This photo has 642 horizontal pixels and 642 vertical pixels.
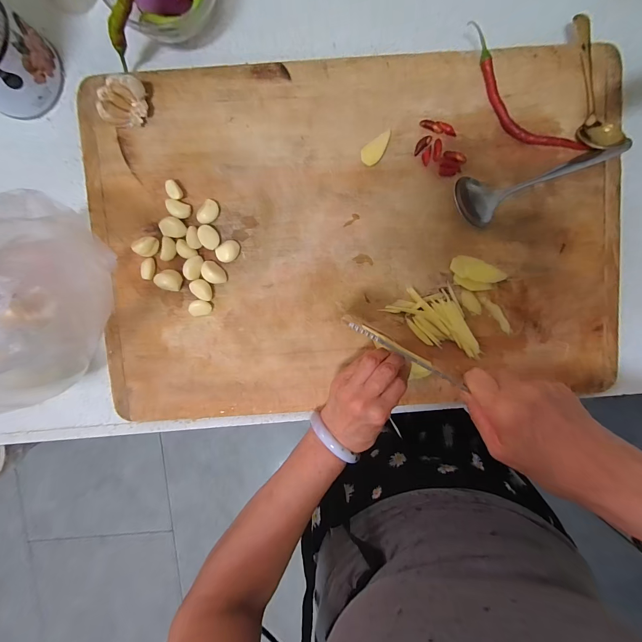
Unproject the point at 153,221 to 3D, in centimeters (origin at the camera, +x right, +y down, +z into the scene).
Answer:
(-19.2, -11.5, 35.5)

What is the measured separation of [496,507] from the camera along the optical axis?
1.117 feet

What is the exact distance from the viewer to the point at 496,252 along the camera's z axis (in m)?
0.36

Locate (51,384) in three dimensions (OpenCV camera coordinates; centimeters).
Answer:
(-30.2, 7.1, 34.7)

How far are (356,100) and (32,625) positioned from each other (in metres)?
2.13

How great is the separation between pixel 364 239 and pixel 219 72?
0.799 ft

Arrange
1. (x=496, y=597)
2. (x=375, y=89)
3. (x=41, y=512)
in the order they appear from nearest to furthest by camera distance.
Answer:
(x=496, y=597) → (x=375, y=89) → (x=41, y=512)

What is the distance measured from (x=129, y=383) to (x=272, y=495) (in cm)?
21.4

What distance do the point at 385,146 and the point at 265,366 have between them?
11.35 inches

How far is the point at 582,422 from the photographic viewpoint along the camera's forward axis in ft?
0.72

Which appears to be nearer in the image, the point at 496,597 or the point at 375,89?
the point at 496,597

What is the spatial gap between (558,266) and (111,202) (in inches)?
20.33

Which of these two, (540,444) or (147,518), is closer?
(540,444)

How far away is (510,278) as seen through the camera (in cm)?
35.8

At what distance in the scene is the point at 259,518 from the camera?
0.31m

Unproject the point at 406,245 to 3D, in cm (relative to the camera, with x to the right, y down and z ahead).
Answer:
(10.0, -8.9, 36.3)

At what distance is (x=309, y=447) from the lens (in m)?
0.34

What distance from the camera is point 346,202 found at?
0.36 metres

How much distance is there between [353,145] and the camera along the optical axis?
354 millimetres

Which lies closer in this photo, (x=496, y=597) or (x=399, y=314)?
(x=496, y=597)

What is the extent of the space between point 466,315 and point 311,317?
18.2 centimetres

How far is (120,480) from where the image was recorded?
121.3 cm

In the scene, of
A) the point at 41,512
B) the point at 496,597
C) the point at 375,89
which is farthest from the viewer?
the point at 41,512
